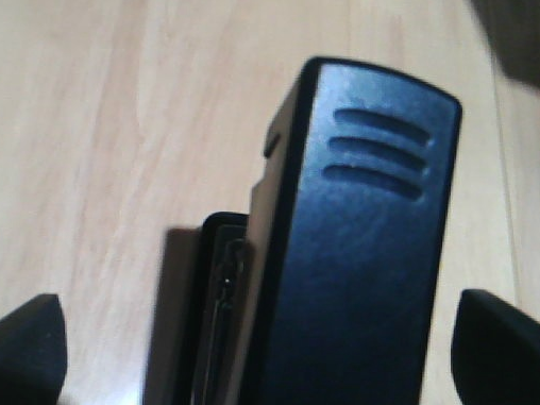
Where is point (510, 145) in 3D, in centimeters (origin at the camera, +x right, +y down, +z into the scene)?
(10.2, -2.4, 22.7)

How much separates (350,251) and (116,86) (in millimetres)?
124

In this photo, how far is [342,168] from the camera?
0.09 m

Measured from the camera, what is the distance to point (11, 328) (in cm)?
9.7

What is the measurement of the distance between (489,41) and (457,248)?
0.12 meters

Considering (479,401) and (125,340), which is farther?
(125,340)

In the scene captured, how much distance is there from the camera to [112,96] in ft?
0.58

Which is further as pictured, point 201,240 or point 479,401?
point 201,240

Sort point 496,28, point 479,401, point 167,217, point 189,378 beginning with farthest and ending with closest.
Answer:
point 496,28
point 167,217
point 189,378
point 479,401

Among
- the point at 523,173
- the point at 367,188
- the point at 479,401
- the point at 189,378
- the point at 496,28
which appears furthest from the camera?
the point at 496,28

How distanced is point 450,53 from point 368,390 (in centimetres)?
19.9

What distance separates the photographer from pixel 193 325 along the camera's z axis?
14.9cm

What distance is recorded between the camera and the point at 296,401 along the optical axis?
0.08 meters

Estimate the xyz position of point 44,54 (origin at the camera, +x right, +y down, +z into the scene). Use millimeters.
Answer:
(-76, -50, 177)

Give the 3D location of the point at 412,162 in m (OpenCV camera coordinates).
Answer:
(0.025, -0.007, 0.091)

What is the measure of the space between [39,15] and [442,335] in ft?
0.58

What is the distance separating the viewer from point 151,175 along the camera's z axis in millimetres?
169

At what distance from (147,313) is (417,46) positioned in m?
0.17

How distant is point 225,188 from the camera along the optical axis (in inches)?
6.93

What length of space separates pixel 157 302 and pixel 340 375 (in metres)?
0.08

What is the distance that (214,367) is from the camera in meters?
0.15

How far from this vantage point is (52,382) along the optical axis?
0.11 m

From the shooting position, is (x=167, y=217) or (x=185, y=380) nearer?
(x=185, y=380)
